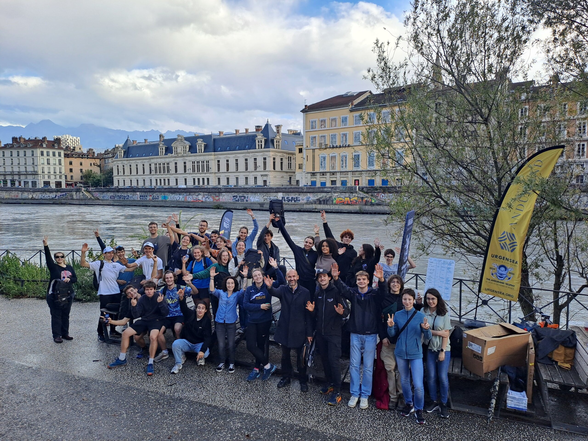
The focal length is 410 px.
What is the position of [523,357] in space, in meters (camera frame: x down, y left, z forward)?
(1.85, -3.10, 5.49)

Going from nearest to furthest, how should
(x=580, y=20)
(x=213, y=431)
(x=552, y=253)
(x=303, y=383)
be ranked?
(x=213, y=431) < (x=303, y=383) < (x=580, y=20) < (x=552, y=253)

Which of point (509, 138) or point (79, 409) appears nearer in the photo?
point (79, 409)

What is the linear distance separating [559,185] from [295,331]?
193 inches

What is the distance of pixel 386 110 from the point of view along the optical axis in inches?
372

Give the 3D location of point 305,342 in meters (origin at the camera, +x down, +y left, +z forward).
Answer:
(1.82, -0.18, 6.07)

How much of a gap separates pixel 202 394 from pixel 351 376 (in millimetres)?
2130

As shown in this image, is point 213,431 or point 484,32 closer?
point 213,431

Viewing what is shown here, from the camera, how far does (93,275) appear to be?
981 centimetres

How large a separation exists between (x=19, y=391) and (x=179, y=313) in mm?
2490

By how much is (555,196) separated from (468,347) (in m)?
2.67

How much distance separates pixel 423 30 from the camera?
8508mm

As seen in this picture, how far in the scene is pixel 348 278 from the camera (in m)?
7.23

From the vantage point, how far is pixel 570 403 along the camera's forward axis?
5.45 m

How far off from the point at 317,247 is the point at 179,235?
600cm

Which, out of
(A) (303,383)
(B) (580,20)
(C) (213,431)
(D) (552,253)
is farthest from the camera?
(D) (552,253)

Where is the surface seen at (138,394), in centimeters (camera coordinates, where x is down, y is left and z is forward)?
(249, 222, 579)

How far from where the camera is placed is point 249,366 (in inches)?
264

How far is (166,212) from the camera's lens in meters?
60.1

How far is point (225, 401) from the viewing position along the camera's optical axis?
5602 mm

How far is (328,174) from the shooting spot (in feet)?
246

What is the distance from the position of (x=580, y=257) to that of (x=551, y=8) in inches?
297
